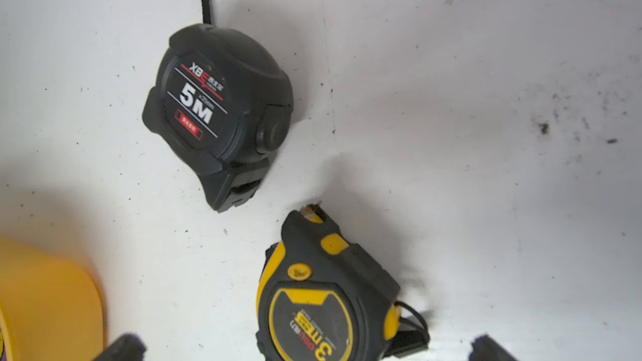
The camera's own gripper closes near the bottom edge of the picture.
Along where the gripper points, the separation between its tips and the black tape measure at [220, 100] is 3.2 inches.
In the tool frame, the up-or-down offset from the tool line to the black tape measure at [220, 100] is 1.8 inches up.
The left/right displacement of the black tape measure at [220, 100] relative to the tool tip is 1.4 inches left.
